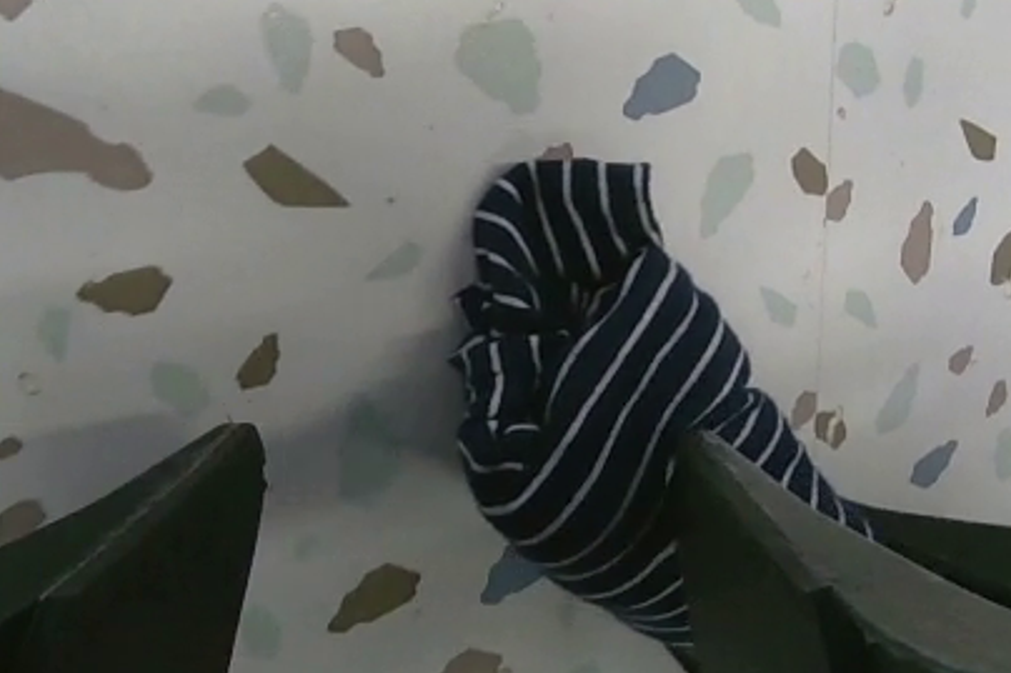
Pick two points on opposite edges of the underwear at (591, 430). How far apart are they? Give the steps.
Actual size ≈ 5.4 cm
Opposite edges: (477, 501), (739, 339)
Size in pixels = √((739 - 477)² + (501 - 339)²) = 308 px
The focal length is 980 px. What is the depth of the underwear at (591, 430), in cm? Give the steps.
Depth = focal length · actual size / size in pixels = 980 · 5.4 / 308 = 17.2 cm
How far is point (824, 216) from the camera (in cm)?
22.8
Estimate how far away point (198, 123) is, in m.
0.152
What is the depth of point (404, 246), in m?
0.174
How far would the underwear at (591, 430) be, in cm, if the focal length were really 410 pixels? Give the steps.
Depth = focal length · actual size / size in pixels = 410 · 5.4 / 308 = 7.2 cm
